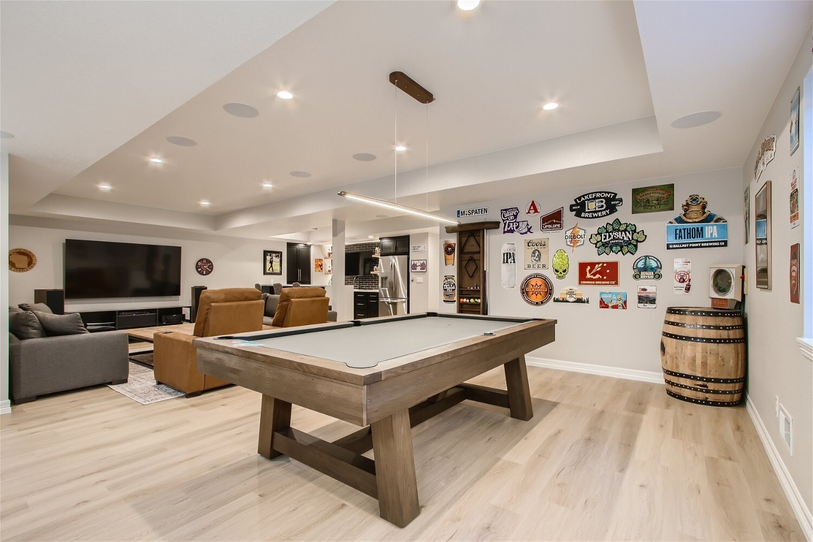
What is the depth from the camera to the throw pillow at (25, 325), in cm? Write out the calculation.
Edge pixels: (8, 329), (43, 329)
True size across the view ≈ 32.6 cm
Apparent size = 43 − 8 = 35 px
Focal length ≈ 380 px
Distance = focal length × true size ÷ apparent size = 380 × 32.6 ÷ 35 = 353.9 cm
